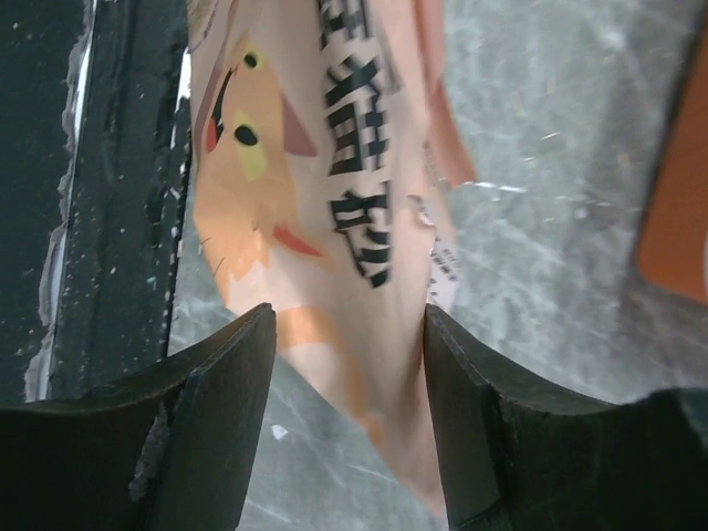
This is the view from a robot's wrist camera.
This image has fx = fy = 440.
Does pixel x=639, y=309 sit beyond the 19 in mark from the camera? no
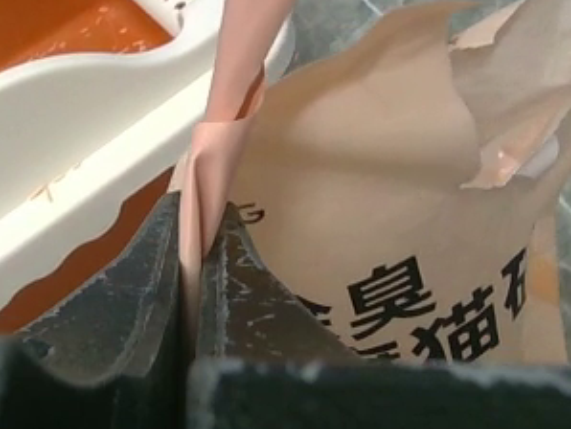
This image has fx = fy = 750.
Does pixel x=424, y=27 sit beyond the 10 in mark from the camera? no
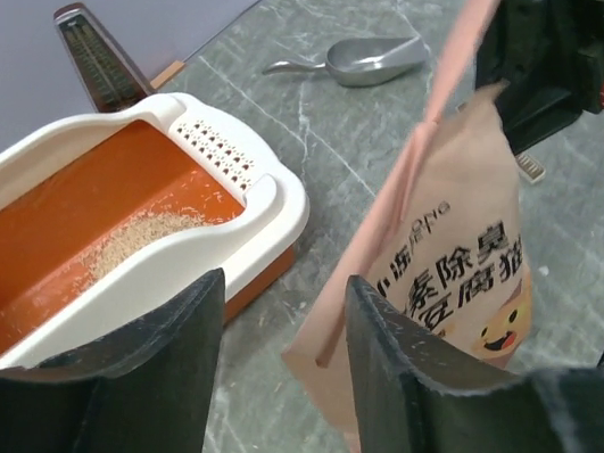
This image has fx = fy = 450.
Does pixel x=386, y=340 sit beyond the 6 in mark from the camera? no
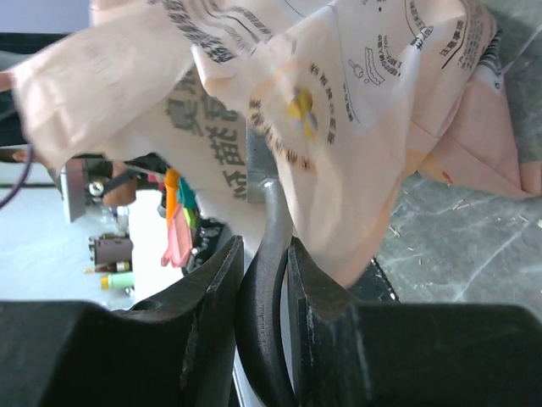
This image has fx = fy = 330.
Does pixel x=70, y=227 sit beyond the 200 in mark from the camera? no
